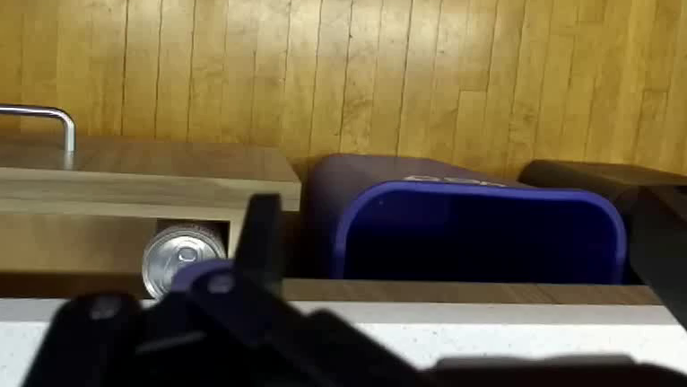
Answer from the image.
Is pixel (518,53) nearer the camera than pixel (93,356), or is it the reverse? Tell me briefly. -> Pixel (93,356), by the look of it.
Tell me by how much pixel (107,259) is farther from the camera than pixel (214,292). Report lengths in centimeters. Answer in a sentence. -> I'd say 42cm.
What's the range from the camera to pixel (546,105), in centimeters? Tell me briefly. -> 134cm.
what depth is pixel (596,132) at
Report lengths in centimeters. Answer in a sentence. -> The camera is 138cm from pixel (596,132).
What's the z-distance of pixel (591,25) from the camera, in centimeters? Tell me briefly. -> 132cm.
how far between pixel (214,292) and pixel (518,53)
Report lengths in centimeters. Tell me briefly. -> Roughly 128cm in a straight line.
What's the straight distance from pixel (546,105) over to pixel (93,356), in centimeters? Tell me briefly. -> Around 134cm.
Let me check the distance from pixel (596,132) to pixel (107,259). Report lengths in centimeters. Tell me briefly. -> Close to 112cm.
